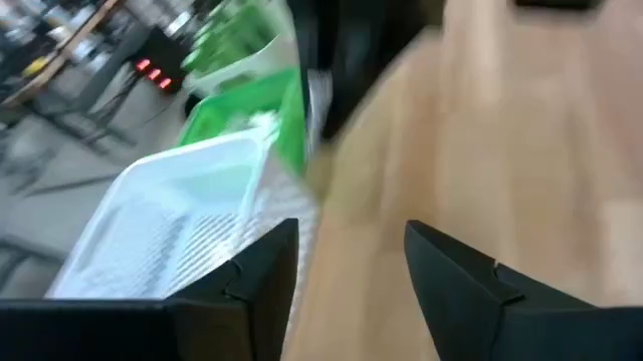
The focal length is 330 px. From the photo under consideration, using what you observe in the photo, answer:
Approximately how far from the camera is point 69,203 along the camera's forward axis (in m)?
3.089

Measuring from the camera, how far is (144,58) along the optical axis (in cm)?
305.0

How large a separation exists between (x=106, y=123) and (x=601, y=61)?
142.10 inches

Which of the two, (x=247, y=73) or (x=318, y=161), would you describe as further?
(x=247, y=73)

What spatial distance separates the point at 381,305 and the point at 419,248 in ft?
0.434

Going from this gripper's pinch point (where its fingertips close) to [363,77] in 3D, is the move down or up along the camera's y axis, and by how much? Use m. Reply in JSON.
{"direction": "up", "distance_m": 0.067}

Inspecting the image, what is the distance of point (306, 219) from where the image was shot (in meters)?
0.256

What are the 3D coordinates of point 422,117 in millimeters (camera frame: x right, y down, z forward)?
(84, -56, 276)

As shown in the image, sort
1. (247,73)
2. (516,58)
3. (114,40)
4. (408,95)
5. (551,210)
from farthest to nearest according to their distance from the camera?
(114,40) > (247,73) > (408,95) > (516,58) > (551,210)

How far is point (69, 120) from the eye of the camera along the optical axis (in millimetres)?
3136

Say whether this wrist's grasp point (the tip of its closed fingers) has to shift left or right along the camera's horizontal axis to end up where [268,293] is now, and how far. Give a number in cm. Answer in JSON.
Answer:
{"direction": "left", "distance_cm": 2.2}

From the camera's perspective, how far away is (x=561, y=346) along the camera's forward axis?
0.149 ft

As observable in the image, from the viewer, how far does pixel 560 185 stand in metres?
0.192

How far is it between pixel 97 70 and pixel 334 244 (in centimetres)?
366.7

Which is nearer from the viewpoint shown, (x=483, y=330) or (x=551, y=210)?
(x=483, y=330)

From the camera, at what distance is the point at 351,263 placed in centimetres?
23.7

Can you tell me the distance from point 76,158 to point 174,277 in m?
4.319

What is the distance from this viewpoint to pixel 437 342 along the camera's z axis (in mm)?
84

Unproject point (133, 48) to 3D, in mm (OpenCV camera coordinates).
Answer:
(-1795, -1272, 3040)

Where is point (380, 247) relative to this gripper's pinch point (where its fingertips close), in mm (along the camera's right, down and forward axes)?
(31, 27, 123)

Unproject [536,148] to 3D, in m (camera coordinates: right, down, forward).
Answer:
(0.140, -0.022, 0.212)

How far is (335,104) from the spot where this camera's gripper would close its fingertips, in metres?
0.069

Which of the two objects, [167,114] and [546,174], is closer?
[546,174]

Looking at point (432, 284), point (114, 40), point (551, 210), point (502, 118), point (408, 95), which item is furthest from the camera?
point (114, 40)

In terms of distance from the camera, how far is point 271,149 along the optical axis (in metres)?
0.218

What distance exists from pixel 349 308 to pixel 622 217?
0.163m

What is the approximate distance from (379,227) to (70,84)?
148.99 inches
